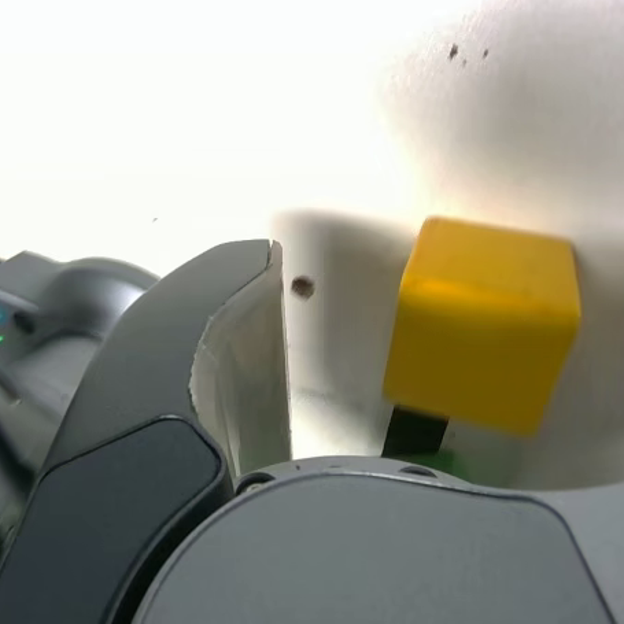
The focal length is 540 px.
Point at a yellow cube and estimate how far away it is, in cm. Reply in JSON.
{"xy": [488, 312], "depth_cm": 12.4}
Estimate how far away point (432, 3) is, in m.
0.133
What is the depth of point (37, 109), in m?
0.196
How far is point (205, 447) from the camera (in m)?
0.069
